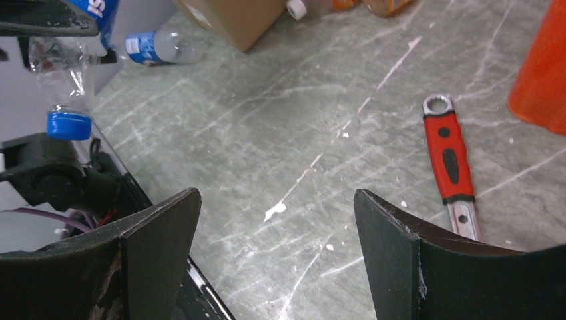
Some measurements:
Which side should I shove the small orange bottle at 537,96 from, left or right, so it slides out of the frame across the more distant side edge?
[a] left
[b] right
[b] right

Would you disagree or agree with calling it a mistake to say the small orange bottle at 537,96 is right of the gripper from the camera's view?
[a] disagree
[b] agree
[a] disagree

